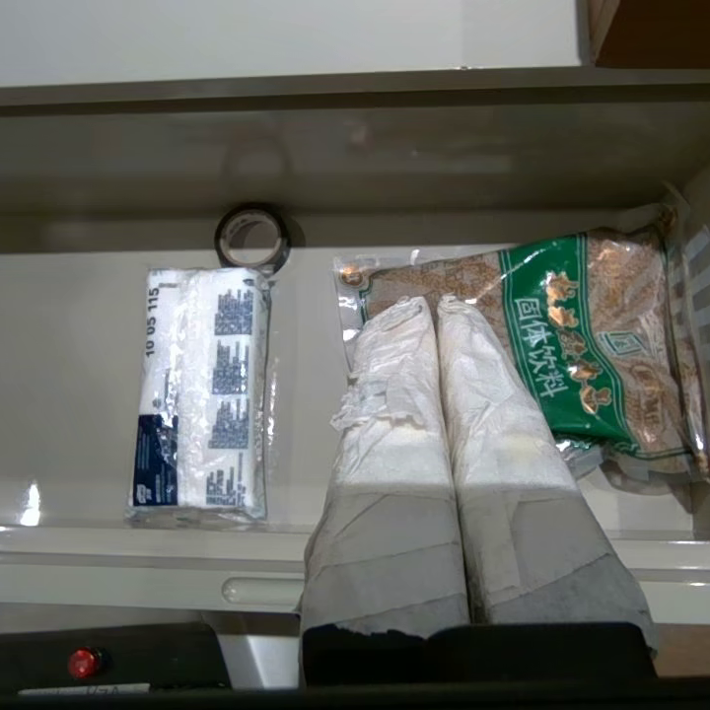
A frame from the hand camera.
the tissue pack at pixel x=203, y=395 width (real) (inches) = 3.6
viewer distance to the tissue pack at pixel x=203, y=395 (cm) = 46.6
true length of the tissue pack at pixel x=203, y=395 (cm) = 17.9
